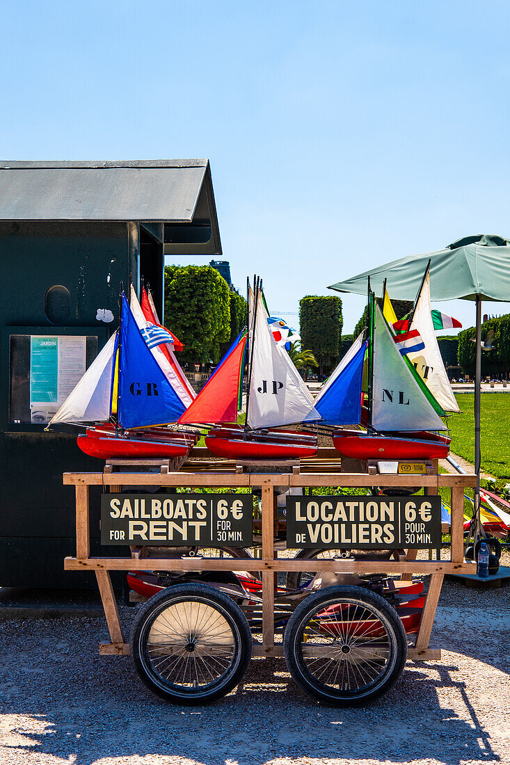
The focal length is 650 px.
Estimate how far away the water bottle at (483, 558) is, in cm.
580.5
